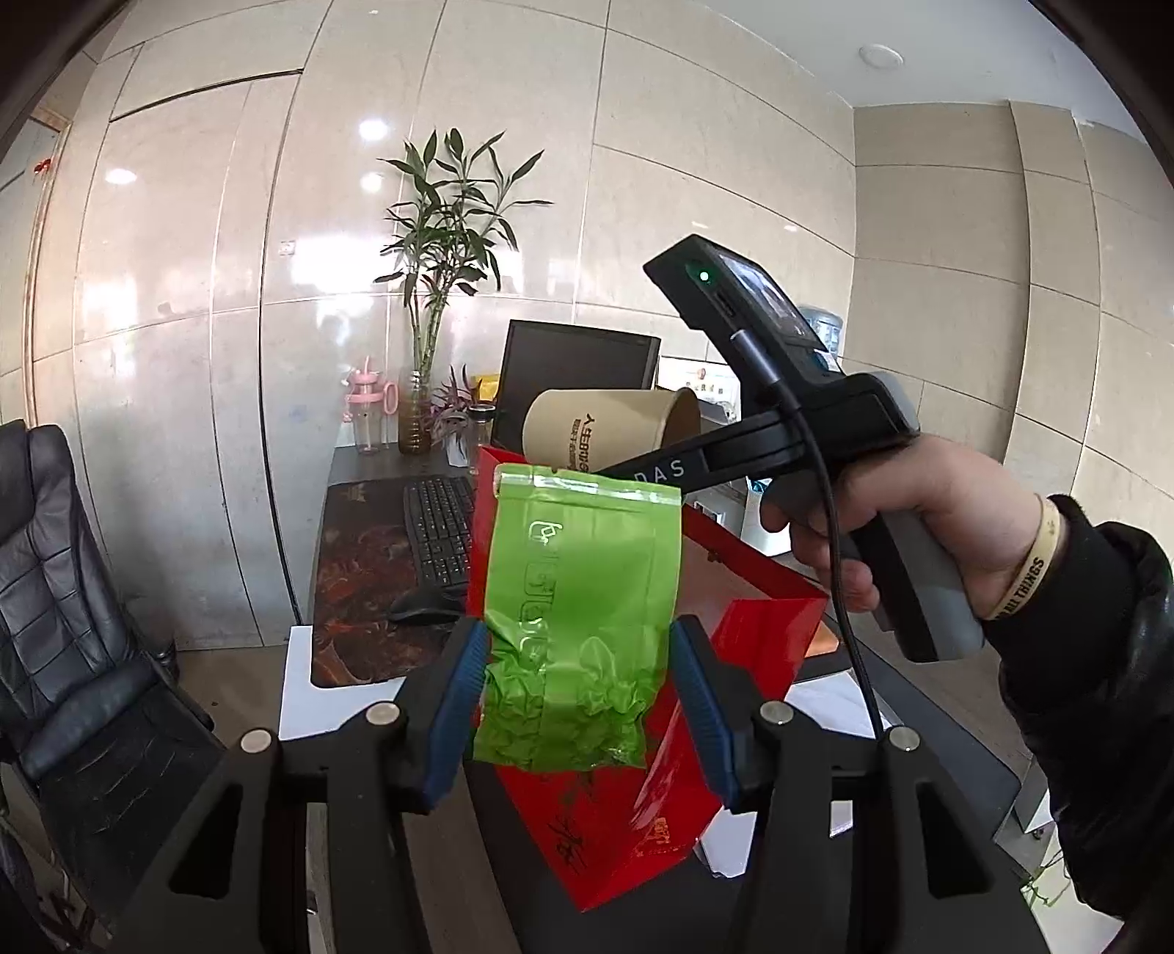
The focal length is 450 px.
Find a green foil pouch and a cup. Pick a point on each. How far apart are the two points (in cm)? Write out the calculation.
Green foil pouch: at (585, 551), depth: about 11.0 cm
Cup: at (588, 432), depth: about 22.9 cm
Gap in the image plane: about 5.0 cm
Depth gap = 22.9 - 11.0 = 11.9 cm
Straight-line distance = sqrt(gap in the image plane^2 + depth gap^2) = sqrt(5.0^2 + 11.9^2) = 12.9 cm
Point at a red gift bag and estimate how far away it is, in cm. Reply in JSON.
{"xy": [609, 829], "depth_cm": 21.6}
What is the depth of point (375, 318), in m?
1.15
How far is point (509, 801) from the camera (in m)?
0.35
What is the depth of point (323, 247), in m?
0.99
